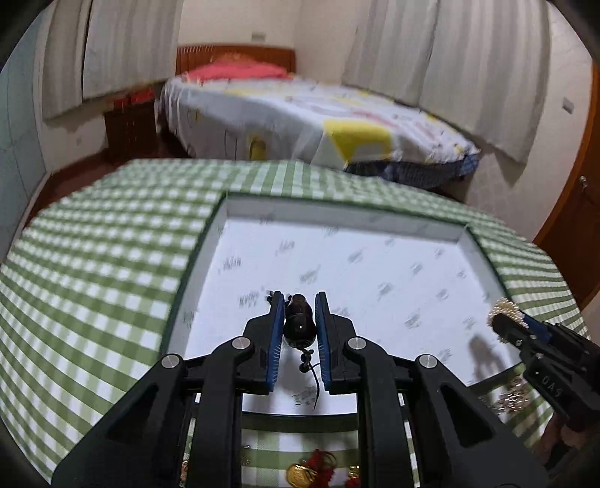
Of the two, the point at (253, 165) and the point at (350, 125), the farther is the point at (350, 125).
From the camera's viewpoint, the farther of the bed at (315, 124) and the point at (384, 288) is the bed at (315, 124).
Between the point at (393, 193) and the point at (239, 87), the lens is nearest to the point at (393, 193).
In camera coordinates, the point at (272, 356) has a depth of 2.8 in.
